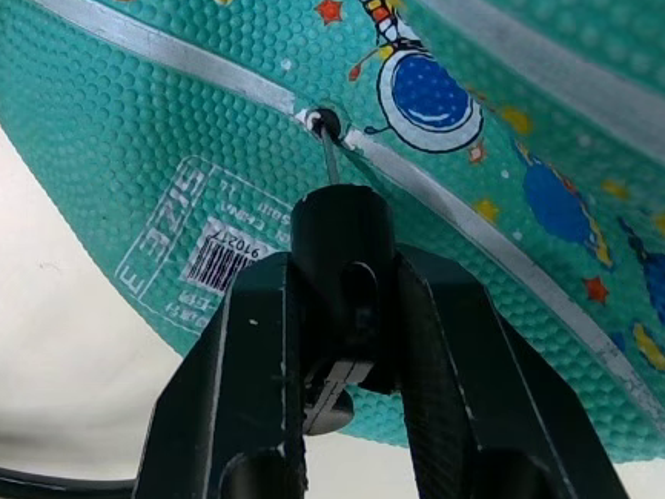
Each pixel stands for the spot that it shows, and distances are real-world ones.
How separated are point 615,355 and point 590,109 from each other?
0.053 meters

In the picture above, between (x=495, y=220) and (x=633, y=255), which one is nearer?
(x=633, y=255)

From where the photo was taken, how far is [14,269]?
0.187 metres

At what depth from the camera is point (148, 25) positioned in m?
0.108

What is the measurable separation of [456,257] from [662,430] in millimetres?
43

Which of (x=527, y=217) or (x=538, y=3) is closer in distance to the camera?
(x=538, y=3)

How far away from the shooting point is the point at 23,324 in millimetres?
186

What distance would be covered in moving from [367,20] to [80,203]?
0.232ft

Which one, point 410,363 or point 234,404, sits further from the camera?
point 410,363

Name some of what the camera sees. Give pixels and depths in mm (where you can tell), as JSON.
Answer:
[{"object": "thin needle", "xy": [329, 151]}, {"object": "small black fitting", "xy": [340, 228], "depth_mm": 96}]

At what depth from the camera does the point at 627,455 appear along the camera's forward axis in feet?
0.347

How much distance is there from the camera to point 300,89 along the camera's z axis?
4.47 inches

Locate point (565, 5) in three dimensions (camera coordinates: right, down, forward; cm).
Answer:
(2.3, -2.4, 6.0)

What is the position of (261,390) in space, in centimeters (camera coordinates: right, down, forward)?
(-0.8, 1.5, 6.6)

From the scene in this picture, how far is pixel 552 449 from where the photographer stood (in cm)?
6.4

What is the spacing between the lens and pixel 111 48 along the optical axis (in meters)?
0.111

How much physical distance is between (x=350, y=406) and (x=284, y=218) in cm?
4.0

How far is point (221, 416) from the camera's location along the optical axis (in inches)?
2.48
